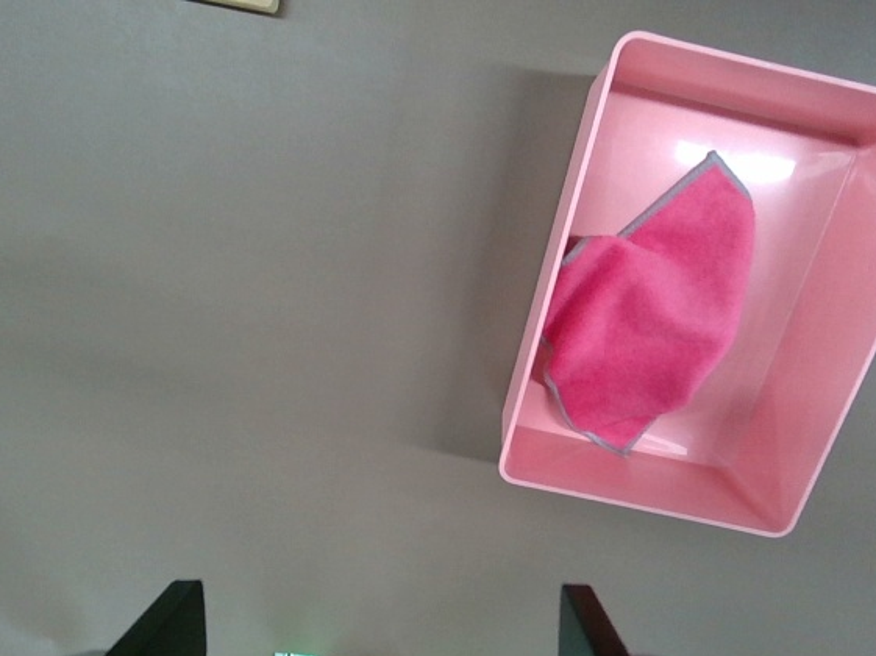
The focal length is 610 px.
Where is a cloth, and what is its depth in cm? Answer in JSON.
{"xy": [651, 328], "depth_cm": 48.8}
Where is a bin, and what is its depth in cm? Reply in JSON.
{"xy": [636, 488], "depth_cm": 50.0}
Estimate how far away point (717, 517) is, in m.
0.484
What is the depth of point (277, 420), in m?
0.566
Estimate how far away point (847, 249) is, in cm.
47.3
